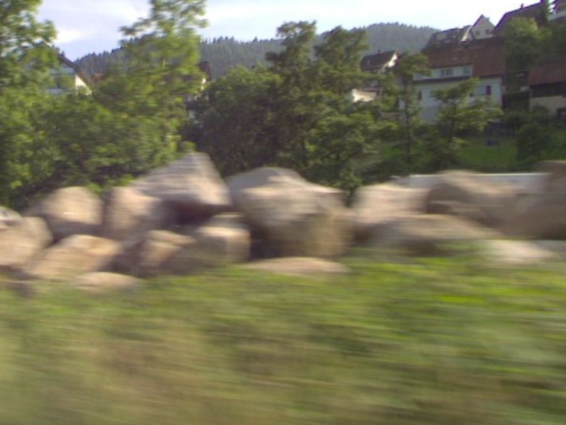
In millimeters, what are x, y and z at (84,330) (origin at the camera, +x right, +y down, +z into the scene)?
(-1418, 816, 5376)

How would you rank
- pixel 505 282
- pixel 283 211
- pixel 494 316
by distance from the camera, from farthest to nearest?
pixel 283 211
pixel 505 282
pixel 494 316

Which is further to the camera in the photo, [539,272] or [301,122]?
[301,122]

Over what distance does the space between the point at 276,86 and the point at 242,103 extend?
4267 millimetres

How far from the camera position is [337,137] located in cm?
6382

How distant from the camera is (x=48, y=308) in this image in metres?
5.62

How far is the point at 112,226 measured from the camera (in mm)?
8996

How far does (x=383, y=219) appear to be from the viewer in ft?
28.1

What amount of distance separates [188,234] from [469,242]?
11.3 ft

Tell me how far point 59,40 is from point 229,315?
29.0 m

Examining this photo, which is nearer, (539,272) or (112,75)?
(539,272)

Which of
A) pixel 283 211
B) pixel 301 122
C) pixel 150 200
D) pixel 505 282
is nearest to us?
pixel 505 282

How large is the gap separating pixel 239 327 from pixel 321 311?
2.20ft

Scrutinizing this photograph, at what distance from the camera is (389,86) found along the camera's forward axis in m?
70.1

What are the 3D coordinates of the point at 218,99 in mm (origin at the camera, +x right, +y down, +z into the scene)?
(-6586, -11005, 78309)

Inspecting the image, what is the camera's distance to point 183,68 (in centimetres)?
2856

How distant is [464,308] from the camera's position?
4.60 meters

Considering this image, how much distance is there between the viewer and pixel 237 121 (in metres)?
72.8

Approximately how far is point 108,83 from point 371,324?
24.3 meters

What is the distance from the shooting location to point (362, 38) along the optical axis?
229 ft

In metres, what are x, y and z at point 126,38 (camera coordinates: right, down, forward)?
(-5.63, -6.07, 27.26)

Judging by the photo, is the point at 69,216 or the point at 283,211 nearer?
the point at 283,211

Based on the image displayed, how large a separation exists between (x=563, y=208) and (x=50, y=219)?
18.7 feet
